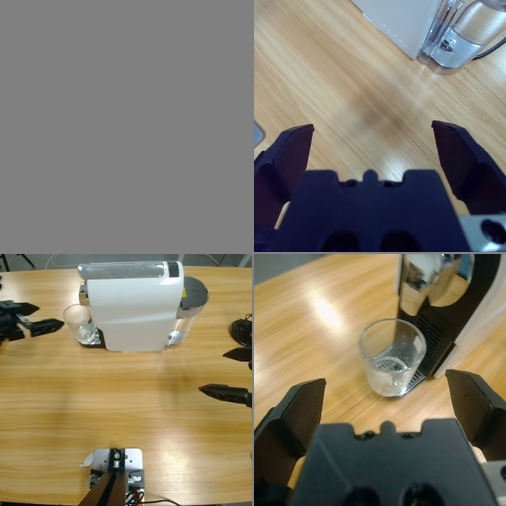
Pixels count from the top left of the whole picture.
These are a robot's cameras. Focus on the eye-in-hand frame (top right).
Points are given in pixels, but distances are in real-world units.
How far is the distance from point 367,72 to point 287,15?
0.189m

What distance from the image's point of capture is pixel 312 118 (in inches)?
10.24

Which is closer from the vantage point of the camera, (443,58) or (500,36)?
(443,58)

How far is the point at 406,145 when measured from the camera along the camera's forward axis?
0.842 feet

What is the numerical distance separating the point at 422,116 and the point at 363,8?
8.20 inches

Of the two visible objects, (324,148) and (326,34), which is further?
(326,34)

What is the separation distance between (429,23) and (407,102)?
4.35 inches

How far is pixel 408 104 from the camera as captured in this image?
0.872 feet

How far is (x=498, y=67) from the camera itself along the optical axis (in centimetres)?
27.7

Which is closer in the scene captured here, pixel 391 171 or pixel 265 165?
pixel 265 165

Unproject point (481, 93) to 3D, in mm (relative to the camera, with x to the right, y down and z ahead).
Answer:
(167, -54, 270)

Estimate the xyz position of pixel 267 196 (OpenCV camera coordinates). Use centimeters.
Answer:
(-5.5, 3.5, 7.1)

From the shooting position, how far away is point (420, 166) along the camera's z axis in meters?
0.253

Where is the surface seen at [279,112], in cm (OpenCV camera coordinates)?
(-17.3, -2.3, 26.0)

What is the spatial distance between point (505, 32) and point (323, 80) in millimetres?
328

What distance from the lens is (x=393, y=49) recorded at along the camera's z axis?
27.9 cm

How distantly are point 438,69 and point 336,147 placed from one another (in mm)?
211

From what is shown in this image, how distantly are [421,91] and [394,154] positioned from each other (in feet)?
0.375

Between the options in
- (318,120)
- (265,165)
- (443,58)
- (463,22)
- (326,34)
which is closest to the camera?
(265,165)

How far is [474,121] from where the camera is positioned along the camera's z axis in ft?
0.866

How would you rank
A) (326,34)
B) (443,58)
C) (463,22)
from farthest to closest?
(326,34) > (443,58) > (463,22)

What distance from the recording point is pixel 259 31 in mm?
279

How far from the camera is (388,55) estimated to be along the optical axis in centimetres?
27.7
